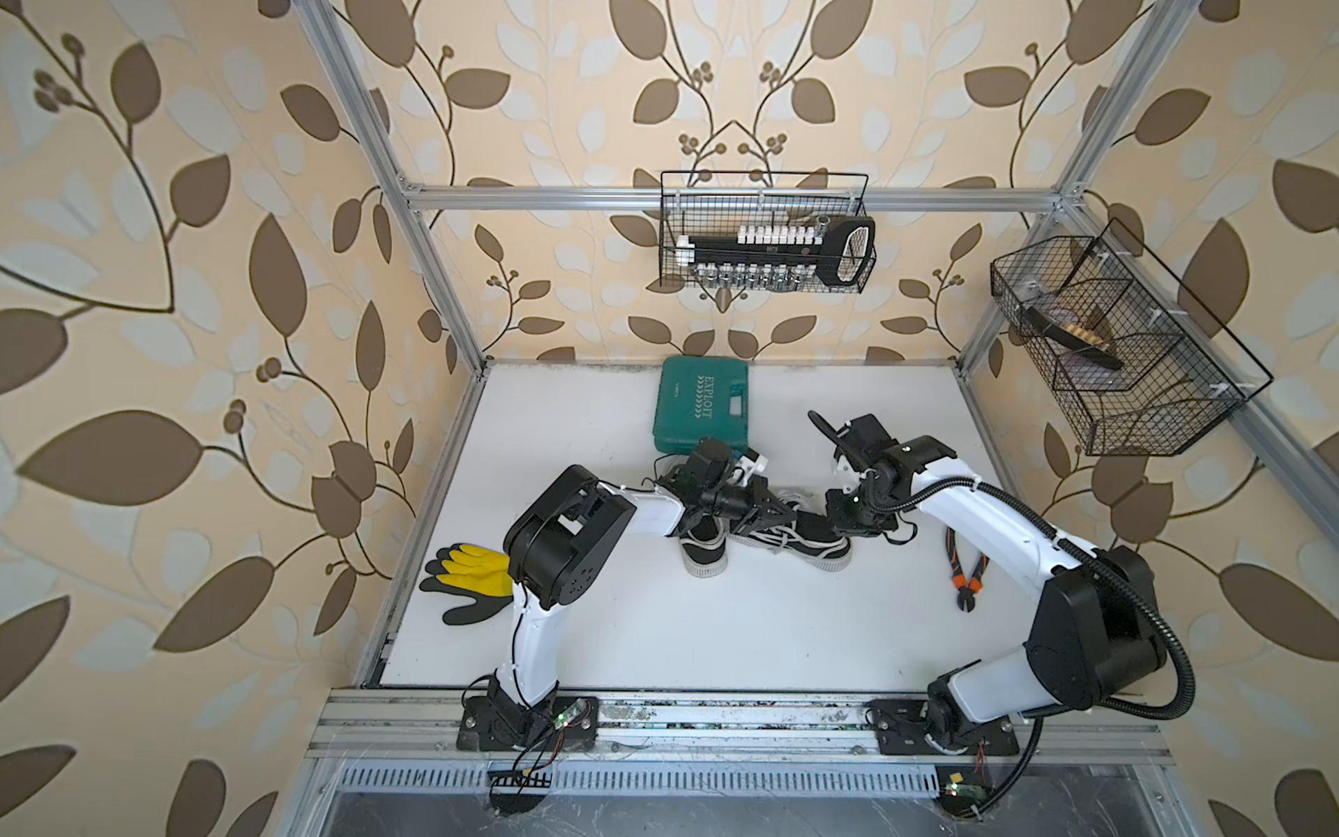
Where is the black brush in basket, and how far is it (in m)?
(1065, 326), 0.765 m
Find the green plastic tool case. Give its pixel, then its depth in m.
(701, 399), 1.092 m
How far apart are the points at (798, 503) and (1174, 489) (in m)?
0.534
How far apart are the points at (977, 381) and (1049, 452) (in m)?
0.293
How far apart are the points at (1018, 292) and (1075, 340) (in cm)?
17.1
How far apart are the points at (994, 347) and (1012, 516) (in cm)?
81.7
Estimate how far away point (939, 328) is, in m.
1.197
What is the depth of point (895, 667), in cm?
81.3
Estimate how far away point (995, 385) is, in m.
1.181
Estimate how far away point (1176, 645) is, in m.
0.389
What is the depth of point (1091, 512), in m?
0.892
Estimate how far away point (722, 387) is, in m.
1.116
